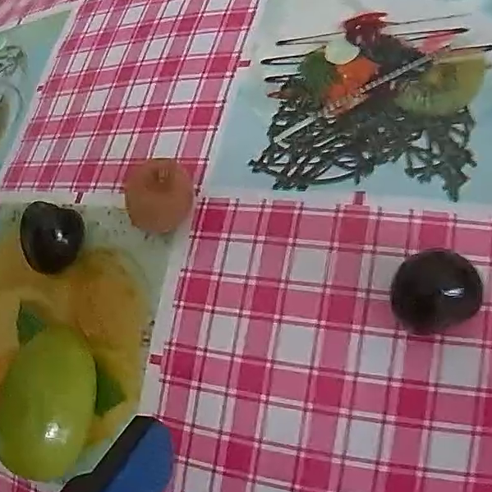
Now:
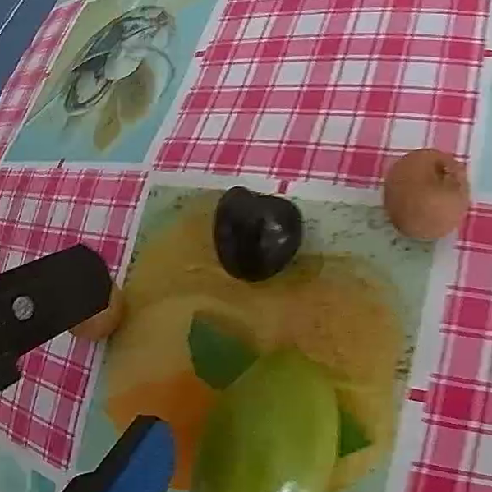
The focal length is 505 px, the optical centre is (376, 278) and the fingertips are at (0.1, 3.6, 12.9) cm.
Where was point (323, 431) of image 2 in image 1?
[78, 384]
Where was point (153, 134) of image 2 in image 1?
[3, 159]
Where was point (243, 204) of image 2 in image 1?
[37, 216]
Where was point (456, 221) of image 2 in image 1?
[185, 215]
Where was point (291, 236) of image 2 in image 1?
[72, 237]
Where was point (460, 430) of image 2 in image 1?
[185, 388]
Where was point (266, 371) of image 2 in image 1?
[38, 341]
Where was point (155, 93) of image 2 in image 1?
[8, 123]
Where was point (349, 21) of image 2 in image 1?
[143, 49]
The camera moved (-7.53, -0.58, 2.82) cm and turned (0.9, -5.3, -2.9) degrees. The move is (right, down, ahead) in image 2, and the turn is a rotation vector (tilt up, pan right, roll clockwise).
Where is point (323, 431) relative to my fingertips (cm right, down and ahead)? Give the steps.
In image 1: (78, 384)
Lens distortion: too large to triangulate
Estimated depth: about 12.6 cm
Right of the camera: about -1.4 cm
Down from the camera: about 4.0 cm
From the fingertips = (right, down, depth) - fingertips = (-1.4, 4.0, 12.6) - (0.1, 3.6, 12.9) = (-1.5, 0.4, -0.3) cm
Between the fingers? yes
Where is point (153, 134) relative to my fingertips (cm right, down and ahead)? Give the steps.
In image 1: (3, 159)
Lens distortion: too large to triangulate
Estimated depth: about 19.2 cm
Right of the camera: about -9.4 cm
Down from the camera: about -6.1 cm
From the fingertips = (right, down, depth) - fingertips = (-9.4, -6.1, 19.2) - (0.1, 3.6, 12.9) = (-9.5, -9.7, 6.3) cm
Between the fingers? no
